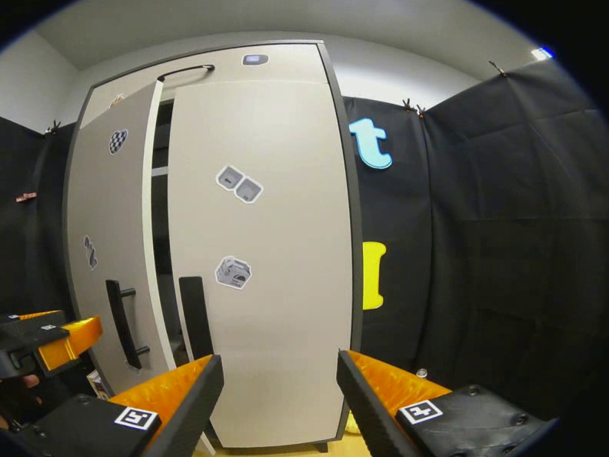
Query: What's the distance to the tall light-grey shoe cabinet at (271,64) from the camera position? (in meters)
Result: 0.364 metres
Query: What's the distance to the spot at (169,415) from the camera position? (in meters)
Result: 0.058 metres
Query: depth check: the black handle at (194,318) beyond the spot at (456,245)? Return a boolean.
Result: false
